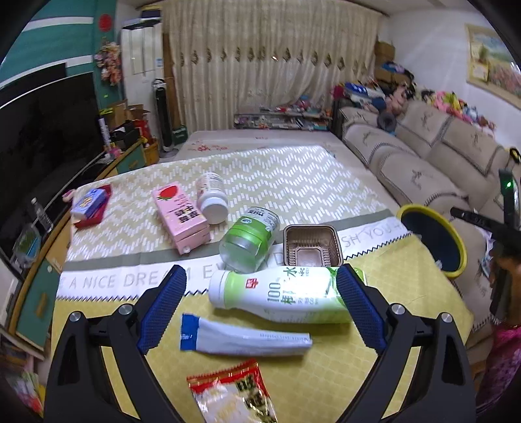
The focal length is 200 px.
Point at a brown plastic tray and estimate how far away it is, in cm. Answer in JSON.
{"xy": [312, 245], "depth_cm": 25.8}
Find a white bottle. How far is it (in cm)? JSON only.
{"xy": [211, 198], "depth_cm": 26.8}
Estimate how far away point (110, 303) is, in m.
0.176
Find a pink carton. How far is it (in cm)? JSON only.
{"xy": [180, 214], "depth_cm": 24.6}
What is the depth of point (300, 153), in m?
0.434
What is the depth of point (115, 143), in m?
1.416
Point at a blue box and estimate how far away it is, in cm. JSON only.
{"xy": [90, 202], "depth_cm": 27.9}
